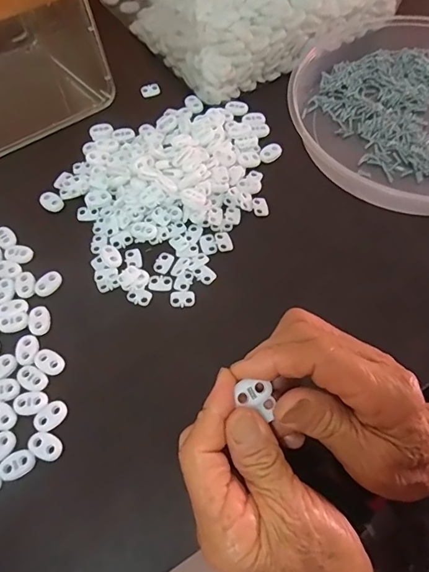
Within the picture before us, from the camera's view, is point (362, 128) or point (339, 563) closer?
point (339, 563)

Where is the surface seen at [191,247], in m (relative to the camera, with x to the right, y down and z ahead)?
(-0.019, -0.031, 0.358)

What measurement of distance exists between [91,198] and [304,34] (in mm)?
269

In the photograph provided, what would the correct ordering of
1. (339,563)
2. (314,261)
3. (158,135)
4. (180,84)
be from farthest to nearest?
(180,84) → (158,135) → (314,261) → (339,563)

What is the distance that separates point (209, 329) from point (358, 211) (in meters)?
0.162

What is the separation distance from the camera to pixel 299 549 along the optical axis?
0.636 ft

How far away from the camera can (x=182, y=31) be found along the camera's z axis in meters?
0.433

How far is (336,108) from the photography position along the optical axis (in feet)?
1.415

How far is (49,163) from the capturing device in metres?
0.405

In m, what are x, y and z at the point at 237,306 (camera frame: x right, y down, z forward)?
(0.018, 0.016, 0.345)

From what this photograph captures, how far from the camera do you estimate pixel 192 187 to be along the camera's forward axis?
1.219 feet

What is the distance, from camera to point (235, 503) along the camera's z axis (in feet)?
0.644

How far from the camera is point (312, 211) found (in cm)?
37.3

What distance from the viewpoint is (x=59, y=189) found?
390mm

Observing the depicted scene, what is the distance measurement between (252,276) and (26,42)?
0.388m

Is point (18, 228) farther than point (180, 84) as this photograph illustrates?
No

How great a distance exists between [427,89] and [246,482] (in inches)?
16.60

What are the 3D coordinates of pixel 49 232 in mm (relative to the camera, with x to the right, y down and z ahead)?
(-140, -45, 370)

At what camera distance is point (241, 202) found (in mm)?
377

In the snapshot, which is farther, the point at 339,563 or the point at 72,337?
the point at 72,337

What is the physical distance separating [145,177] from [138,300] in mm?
112

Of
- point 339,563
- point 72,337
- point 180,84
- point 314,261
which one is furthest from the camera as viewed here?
point 180,84

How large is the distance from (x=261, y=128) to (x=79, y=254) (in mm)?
208
